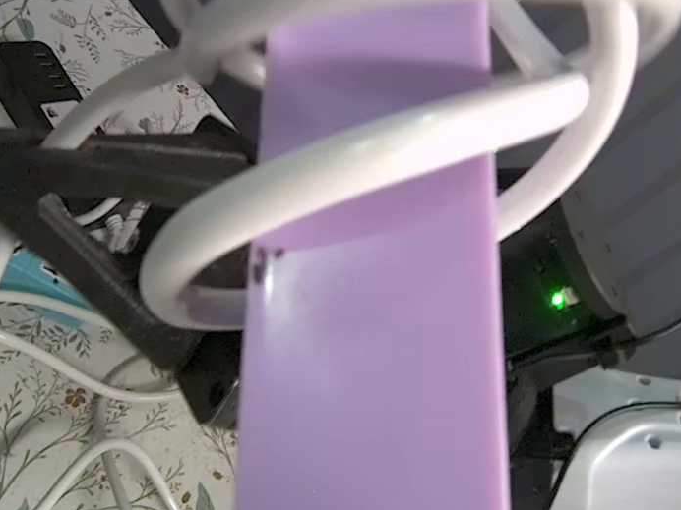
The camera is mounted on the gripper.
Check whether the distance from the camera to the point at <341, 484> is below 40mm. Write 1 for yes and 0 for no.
0

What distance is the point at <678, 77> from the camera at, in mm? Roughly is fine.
561mm

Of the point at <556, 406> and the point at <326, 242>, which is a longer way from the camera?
The point at <556, 406>

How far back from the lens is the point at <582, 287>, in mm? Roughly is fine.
235mm

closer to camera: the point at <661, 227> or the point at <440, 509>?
The point at <440, 509>

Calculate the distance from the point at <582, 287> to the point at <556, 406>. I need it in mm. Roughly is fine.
90mm

